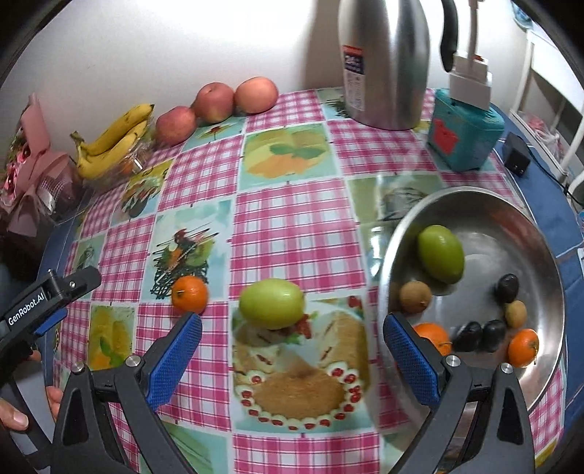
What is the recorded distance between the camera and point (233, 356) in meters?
0.175

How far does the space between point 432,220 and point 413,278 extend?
5.7cm

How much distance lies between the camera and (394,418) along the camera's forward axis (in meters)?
0.127

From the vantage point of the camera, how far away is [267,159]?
26.6cm

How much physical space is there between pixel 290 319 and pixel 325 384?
0.205 feet

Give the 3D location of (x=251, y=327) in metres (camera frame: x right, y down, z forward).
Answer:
(-0.034, 0.066, 0.183)

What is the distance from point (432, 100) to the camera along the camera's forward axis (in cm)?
28.9

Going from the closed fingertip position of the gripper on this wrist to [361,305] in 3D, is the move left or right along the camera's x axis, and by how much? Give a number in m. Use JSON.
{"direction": "right", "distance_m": 0.057}

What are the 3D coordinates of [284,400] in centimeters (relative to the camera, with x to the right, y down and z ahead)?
(-0.5, 12.1, 15.1)

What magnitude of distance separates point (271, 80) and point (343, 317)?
374mm

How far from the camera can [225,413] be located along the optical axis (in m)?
0.151

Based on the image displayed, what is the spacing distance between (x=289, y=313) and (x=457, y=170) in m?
0.261

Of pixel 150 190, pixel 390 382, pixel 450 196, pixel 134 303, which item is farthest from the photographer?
pixel 150 190

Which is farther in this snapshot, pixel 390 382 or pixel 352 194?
pixel 352 194

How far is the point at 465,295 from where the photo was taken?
156 millimetres

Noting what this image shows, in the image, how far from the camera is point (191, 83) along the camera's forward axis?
309 mm

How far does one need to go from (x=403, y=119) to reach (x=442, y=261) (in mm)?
217

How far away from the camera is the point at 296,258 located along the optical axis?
7.99 inches

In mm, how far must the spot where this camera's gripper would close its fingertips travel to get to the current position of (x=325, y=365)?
67

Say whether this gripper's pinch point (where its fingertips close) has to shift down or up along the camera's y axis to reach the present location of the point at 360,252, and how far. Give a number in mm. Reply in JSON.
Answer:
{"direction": "up", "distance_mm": 35}

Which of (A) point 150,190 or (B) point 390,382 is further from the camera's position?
(A) point 150,190

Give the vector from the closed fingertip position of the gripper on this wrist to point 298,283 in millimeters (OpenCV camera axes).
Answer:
(6, -8, 64)

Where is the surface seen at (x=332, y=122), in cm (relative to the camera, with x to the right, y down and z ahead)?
(6.0, -18.7, 28.5)

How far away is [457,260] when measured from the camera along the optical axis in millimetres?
144

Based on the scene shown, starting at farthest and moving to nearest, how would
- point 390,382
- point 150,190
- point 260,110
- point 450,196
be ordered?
1. point 260,110
2. point 150,190
3. point 450,196
4. point 390,382

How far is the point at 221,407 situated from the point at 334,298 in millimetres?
140

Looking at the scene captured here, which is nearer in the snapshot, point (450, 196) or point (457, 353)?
point (457, 353)
